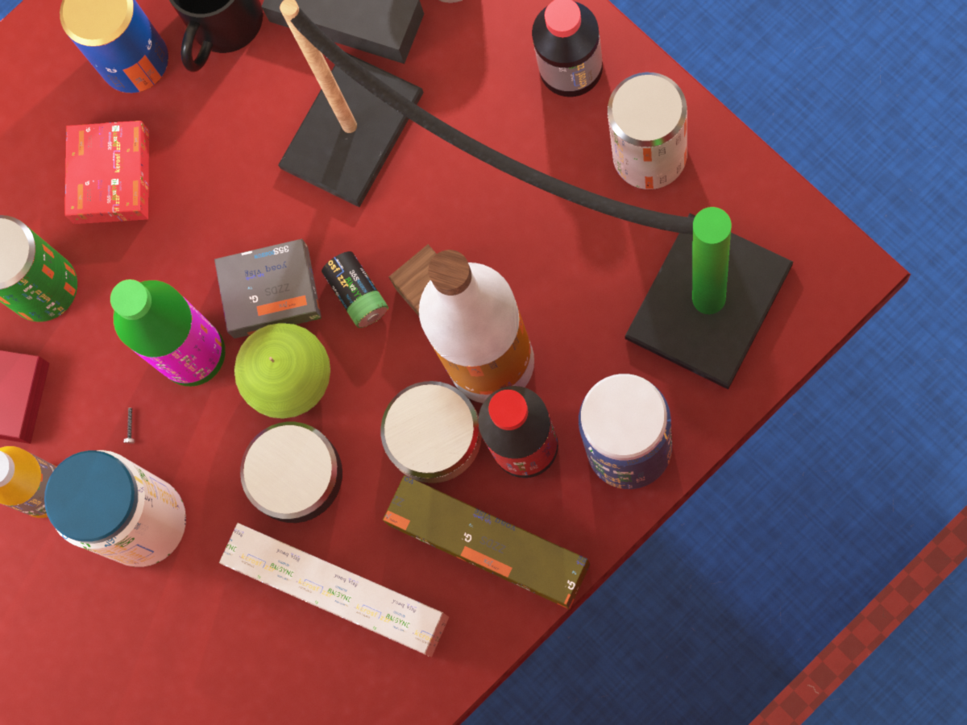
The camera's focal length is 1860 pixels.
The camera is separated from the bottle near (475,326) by 1.42 m.
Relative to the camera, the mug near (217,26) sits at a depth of 1.68 m.
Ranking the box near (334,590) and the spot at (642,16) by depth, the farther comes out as the spot at (642,16).
